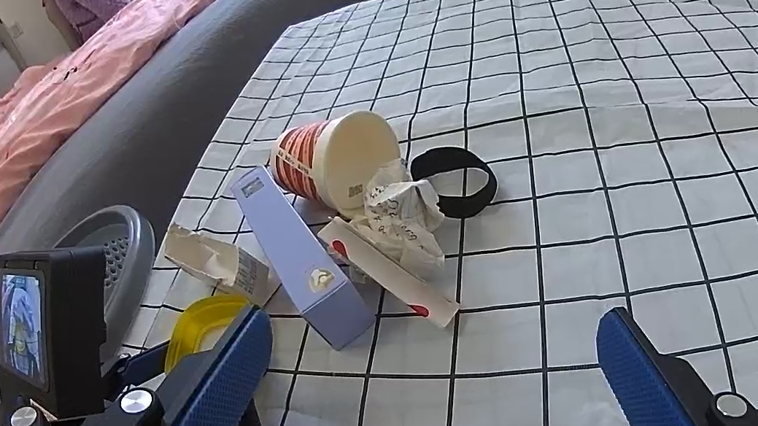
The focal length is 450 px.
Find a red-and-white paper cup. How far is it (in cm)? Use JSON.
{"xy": [327, 160], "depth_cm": 26.9}
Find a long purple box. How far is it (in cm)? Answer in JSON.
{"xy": [331, 305], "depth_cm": 22.1}
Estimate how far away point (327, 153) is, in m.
0.269
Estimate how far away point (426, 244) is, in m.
0.245
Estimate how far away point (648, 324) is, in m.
0.201
